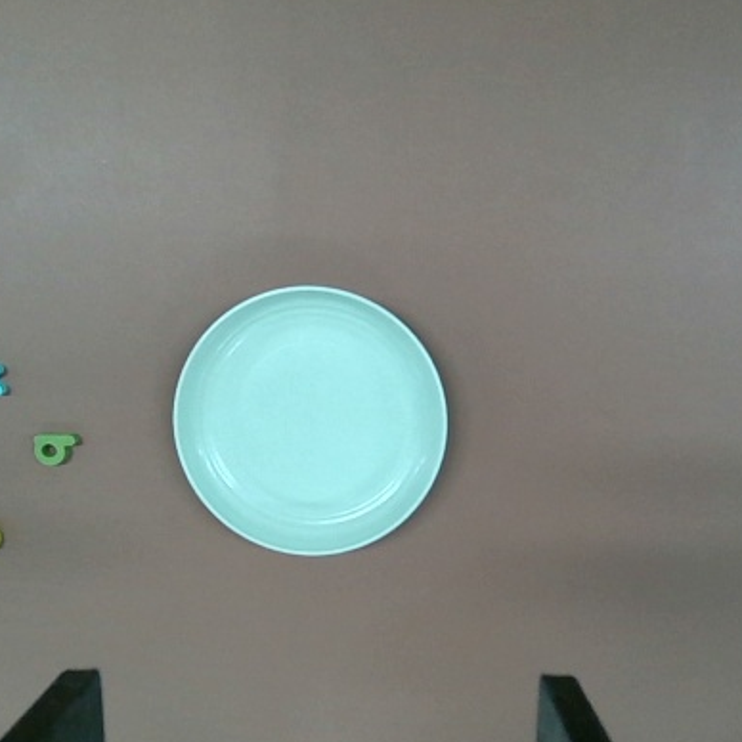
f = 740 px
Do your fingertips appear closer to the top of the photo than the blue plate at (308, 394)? No.
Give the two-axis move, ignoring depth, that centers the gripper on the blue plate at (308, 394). Left: 1.4 in, up: 1.4 in.
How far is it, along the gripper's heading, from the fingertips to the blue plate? Around 15.5 in.
